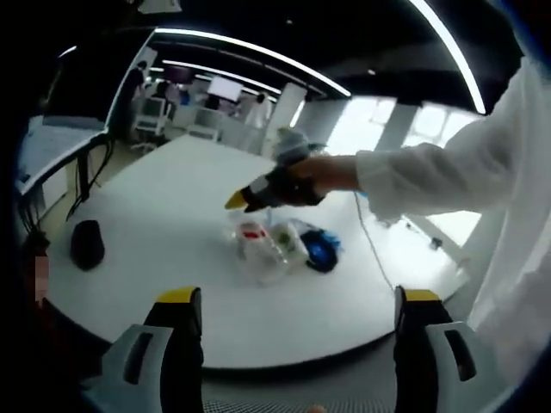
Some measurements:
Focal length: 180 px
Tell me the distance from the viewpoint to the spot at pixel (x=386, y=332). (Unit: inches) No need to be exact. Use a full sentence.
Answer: The distance from the camera to the spot at pixel (x=386, y=332) is 11 in.
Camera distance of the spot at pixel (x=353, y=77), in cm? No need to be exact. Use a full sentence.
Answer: From the lens, the spot at pixel (x=353, y=77) is about 318 cm away.
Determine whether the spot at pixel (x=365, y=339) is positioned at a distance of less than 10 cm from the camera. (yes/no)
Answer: no
